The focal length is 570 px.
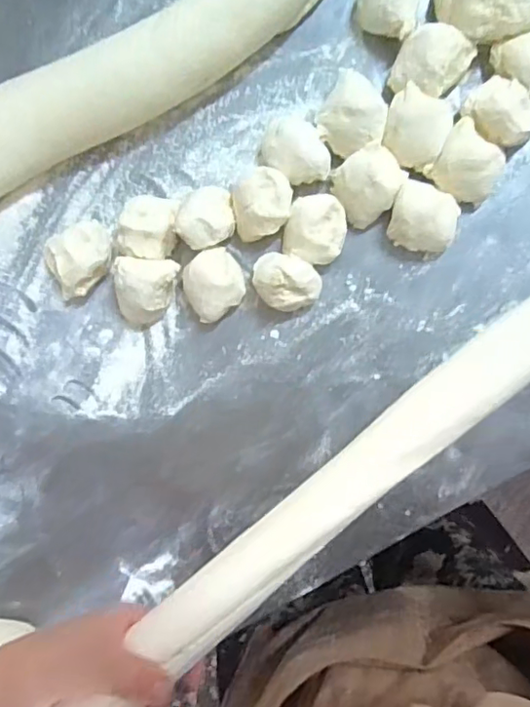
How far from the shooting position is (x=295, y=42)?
473 mm

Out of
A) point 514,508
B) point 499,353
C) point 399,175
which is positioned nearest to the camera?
point 499,353

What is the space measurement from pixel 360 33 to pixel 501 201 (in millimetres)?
178

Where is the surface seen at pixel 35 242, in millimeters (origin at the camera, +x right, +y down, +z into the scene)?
(-208, -100, 510)

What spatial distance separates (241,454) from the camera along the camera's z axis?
501mm

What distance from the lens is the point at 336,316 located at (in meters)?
0.49

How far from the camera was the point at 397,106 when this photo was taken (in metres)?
0.44

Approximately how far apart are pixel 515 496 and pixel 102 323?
1103 mm

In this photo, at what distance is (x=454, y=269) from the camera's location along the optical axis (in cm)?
47.4

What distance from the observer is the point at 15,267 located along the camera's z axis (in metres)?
0.51

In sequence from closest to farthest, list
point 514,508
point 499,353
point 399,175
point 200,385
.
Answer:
point 499,353, point 399,175, point 200,385, point 514,508

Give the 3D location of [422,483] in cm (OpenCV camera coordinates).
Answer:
(13.3, 11.0, 48.8)

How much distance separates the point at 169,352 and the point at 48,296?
0.403 feet

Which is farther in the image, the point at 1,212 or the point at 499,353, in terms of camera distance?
the point at 1,212

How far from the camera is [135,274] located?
46.0 cm

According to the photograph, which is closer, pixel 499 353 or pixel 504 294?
pixel 499 353

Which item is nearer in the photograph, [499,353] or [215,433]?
[499,353]

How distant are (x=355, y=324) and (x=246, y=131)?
0.618ft

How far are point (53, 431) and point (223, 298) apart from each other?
20.5cm

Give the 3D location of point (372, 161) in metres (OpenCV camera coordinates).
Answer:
(0.083, -0.148, 0.443)

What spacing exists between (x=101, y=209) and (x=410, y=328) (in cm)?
28.8

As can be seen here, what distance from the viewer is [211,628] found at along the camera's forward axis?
0.37 metres

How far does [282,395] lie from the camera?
1.624 feet
